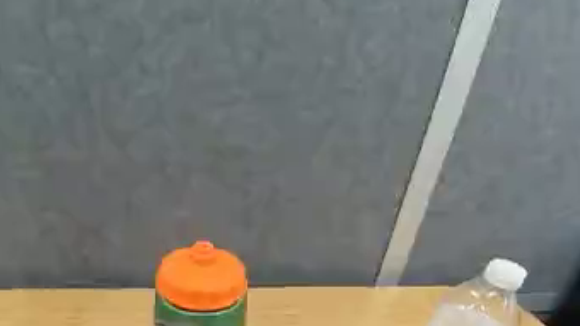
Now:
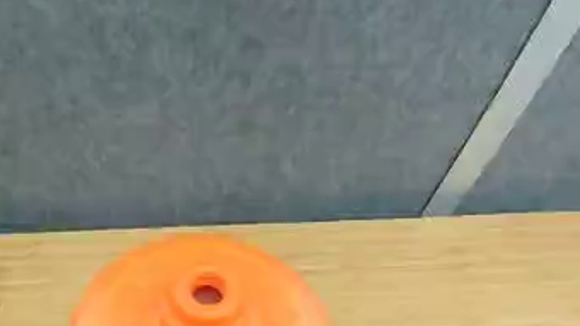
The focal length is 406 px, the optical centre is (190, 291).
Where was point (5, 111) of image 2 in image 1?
[100, 204]
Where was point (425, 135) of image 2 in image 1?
[363, 228]
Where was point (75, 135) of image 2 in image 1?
[139, 220]
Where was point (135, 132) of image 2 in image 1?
[177, 220]
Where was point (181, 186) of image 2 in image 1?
hidden
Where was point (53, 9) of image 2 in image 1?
[140, 150]
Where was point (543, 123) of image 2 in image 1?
[441, 222]
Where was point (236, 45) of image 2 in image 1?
[239, 171]
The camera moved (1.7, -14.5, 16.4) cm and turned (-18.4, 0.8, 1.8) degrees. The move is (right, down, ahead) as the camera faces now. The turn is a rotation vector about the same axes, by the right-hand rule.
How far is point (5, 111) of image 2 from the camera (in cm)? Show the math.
Match in image 1: (100, 204)
Lens distortion: small
Without the rotation = (100, 204) rotated by (18.4, -0.8, -1.8) degrees = (76, 55)
Disparity in x = 76 - 5 = 71 px
Pixels from centre = 76 - 190 = -114 px
Depth = (focal length * move right - pixels from centre * move ahead) / disparity = (406 * 1.7 - (-114) * 16.4) / 71 = (690.2 - (-1869.6)) / 71 = 2559.8 / 71 = 36.1 cm
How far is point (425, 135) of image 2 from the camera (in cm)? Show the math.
Match in image 1: (363, 228)
Lens distortion: small
Without the rotation = (363, 228) rotated by (18.4, -0.8, -1.8) degrees = (371, 77)
Disparity in y = 77 - 135 = -58 px
Pixels from centre = 77 - 291 = -214 px
Depth = (focal length * move down - pixels from centre * move ahead) / disparity = (406 * (-14.5) - (-214) * 16.4) / (-58) = (-5887 - (-3509.6)) / (-58) = -2377.4 / (-58) = 41.0 cm
